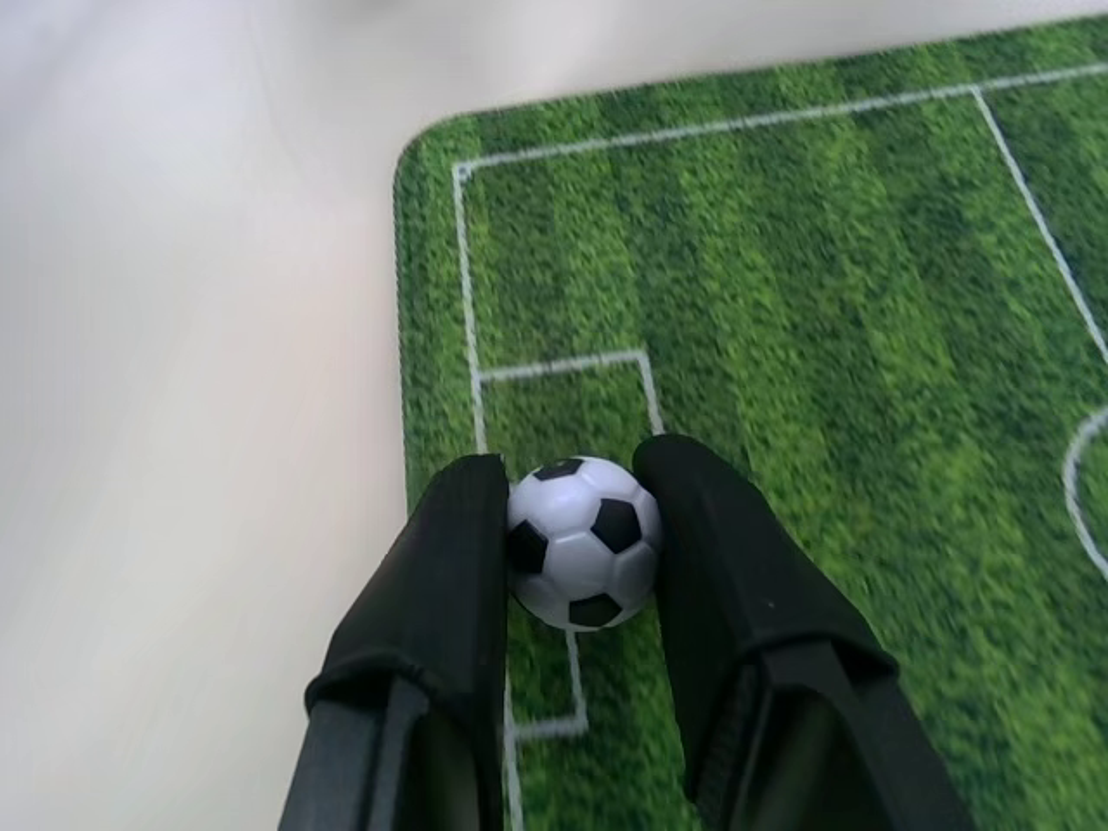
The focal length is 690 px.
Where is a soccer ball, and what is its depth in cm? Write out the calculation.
Pixel: (586, 539)
Opposite edges: (584, 457), (584, 631)
Apparent size = 631 - 457 = 174 px
Actual size: about 2.2 cm
Depth = focal length * actual size / apparent size = 690 * 2.2 / 174 = 8.7 cm
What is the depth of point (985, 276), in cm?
12.0
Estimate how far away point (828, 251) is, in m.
0.125
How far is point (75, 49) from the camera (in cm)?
17.0
